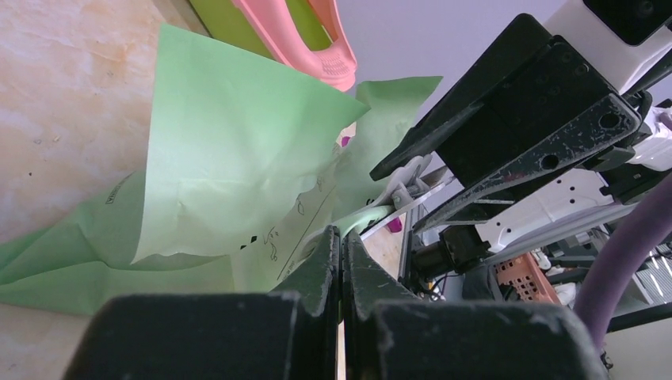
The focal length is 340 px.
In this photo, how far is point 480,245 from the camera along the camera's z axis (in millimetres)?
582

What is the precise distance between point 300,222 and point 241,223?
0.109ft

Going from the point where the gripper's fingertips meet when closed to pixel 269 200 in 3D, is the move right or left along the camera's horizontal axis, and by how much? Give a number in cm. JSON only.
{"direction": "left", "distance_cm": 3.9}

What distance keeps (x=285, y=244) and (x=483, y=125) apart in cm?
14.7

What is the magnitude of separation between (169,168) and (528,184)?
0.667 feet

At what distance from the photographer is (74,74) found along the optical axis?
0.880 ft

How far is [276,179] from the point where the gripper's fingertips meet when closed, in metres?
0.055

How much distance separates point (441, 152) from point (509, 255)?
32.21 inches

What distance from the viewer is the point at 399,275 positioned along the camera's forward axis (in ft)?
1.990

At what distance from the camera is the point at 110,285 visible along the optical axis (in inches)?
8.39

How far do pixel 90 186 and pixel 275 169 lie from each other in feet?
0.501

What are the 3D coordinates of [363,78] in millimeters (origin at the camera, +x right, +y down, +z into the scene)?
(54, -278, 854)

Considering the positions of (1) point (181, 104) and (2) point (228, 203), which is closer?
(1) point (181, 104)

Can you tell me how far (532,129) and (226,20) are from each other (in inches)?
15.27

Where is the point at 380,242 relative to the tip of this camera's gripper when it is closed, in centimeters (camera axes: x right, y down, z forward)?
(7.0, 7.4, 46.0)

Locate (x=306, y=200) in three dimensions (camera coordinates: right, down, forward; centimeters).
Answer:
(-2.0, 0.6, 19.9)

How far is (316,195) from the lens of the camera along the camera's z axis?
20.0 centimetres

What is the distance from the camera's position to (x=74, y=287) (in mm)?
196

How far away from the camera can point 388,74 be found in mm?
838

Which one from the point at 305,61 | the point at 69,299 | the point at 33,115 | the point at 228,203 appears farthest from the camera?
the point at 305,61

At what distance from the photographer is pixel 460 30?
763mm

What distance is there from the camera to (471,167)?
23.3 cm

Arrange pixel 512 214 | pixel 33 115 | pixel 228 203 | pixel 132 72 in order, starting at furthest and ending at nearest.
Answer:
pixel 512 214
pixel 132 72
pixel 33 115
pixel 228 203

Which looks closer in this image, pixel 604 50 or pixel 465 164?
pixel 604 50

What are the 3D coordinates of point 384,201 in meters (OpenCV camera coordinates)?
(0.023, 0.006, 0.179)

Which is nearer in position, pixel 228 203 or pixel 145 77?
pixel 228 203

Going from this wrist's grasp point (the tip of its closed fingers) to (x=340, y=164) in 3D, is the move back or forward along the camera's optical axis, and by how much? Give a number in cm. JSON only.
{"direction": "forward", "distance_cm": 5.7}
